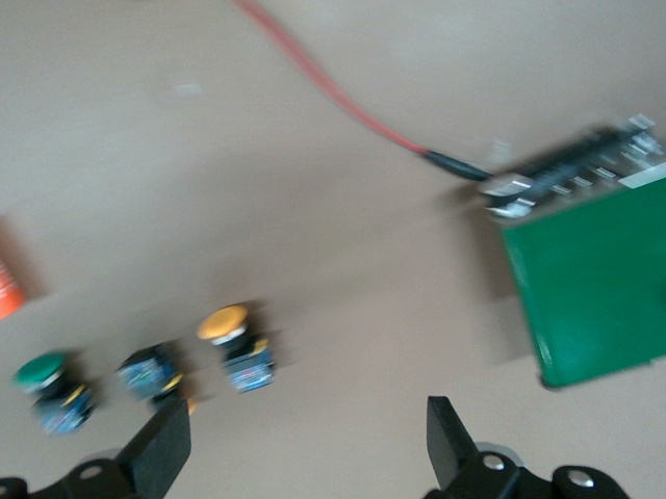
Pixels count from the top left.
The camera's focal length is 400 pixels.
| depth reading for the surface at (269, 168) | 0.33 metres |
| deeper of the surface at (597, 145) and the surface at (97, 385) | the surface at (97, 385) |
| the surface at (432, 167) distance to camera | 0.32 metres |
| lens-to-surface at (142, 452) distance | 0.11 metres |
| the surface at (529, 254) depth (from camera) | 0.28 metres |
